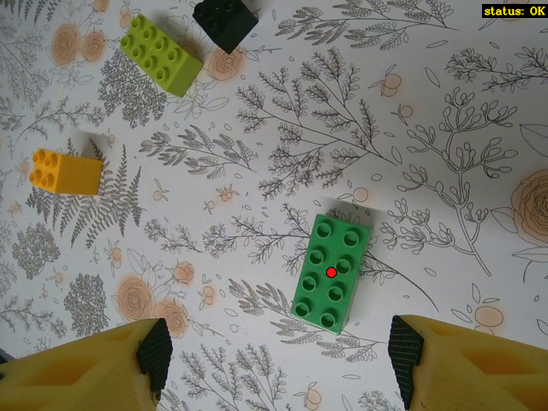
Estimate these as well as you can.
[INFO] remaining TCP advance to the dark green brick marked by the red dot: 87 mm
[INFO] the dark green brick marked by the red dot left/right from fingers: 31 mm right
